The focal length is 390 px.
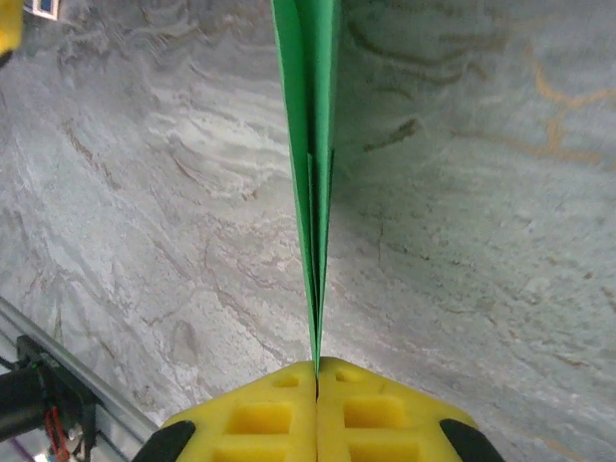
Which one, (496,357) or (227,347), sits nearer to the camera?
(496,357)

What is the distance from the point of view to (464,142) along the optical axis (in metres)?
0.127

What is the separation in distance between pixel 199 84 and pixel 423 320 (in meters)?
0.172

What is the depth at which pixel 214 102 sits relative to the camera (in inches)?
8.27

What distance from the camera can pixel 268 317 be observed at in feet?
0.636

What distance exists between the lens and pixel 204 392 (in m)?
0.235

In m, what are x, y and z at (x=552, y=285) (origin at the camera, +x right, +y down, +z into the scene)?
(0.073, 0.016, 0.114)

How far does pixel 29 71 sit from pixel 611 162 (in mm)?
498

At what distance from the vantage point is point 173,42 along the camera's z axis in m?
0.231

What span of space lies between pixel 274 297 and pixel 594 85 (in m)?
0.147

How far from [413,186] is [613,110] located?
0.060 metres

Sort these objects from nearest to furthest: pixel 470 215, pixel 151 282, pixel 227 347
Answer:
pixel 470 215, pixel 227 347, pixel 151 282

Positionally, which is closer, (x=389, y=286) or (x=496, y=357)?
(x=496, y=357)

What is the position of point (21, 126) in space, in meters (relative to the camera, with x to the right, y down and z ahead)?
(-0.318, -0.116, 0.433)

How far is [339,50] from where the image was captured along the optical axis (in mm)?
157

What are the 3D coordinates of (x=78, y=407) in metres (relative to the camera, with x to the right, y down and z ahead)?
(-0.208, 0.161, 0.352)

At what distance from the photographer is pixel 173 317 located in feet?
0.827

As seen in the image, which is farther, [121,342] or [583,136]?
[121,342]

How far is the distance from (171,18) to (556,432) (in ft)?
0.887

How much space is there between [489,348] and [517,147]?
6.5 cm

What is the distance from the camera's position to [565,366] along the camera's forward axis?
11.3cm

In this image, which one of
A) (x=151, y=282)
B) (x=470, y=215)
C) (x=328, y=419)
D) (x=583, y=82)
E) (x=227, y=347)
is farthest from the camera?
(x=151, y=282)

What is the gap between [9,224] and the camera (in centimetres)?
49.3
